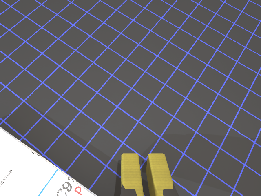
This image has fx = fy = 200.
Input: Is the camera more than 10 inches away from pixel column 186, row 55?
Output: no
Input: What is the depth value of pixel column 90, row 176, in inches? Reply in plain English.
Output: Pixel column 90, row 176 is at a depth of 3.8 inches.
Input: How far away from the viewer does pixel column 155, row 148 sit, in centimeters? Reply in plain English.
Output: Pixel column 155, row 148 appears at a camera distance of 10.5 centimeters.
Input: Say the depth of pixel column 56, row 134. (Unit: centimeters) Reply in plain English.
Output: Pixel column 56, row 134 appears at a camera distance of 10.2 centimeters.
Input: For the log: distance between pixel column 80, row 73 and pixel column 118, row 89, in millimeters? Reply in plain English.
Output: The distance of pixel column 80, row 73 from pixel column 118, row 89 is about 25 millimeters.
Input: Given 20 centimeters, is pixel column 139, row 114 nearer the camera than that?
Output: yes
